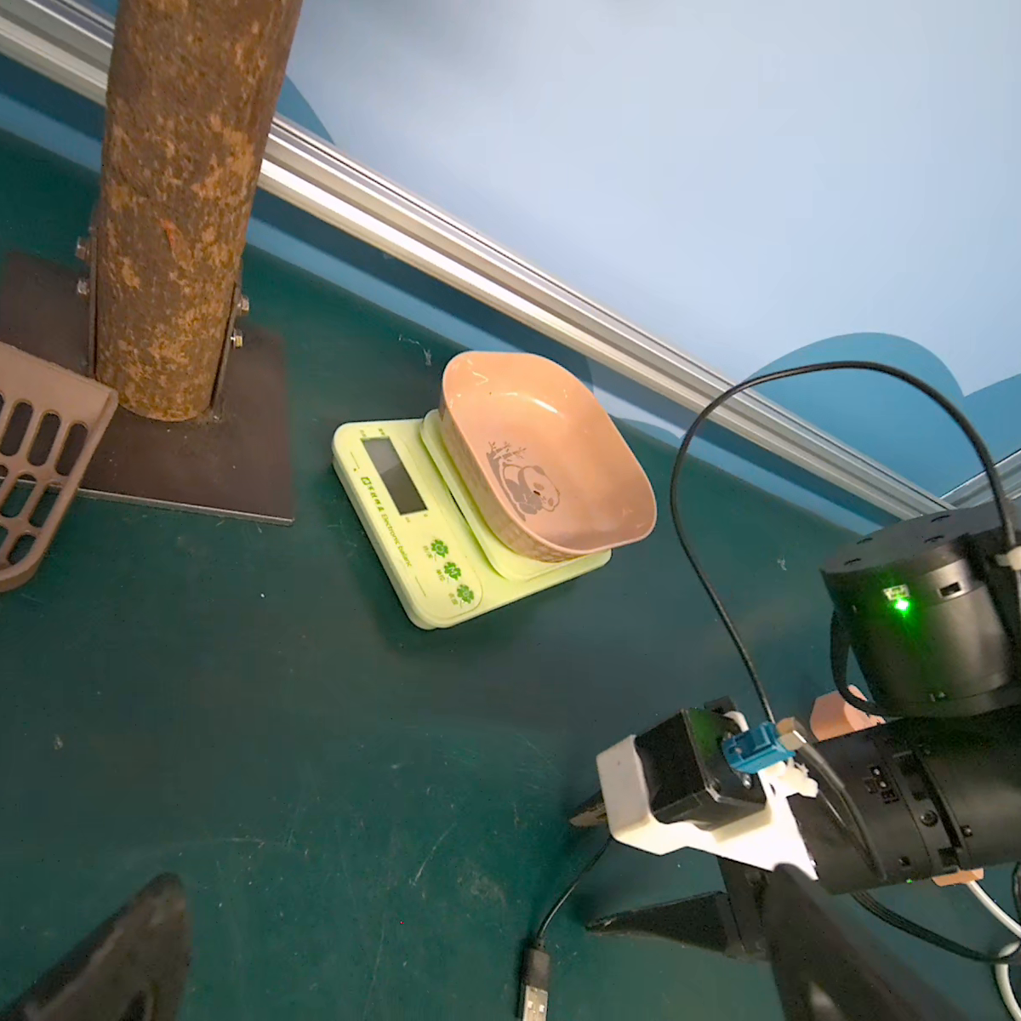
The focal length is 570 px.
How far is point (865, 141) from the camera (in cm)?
40.4
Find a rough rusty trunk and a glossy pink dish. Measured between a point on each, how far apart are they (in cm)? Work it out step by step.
Rough rusty trunk: at (199, 54), depth ≈ 18.1 cm
Glossy pink dish: at (550, 470), depth ≈ 37.2 cm
Difference across the image ≈ 16.9 cm
Depth difference = 37.2 - 18.1 = 19.1 cm
Straight-line distance = √(difference across the image² + depth difference²) = √(16.9² + 19.1²) = 25.5 cm
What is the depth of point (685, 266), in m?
0.47
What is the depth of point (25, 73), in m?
0.32
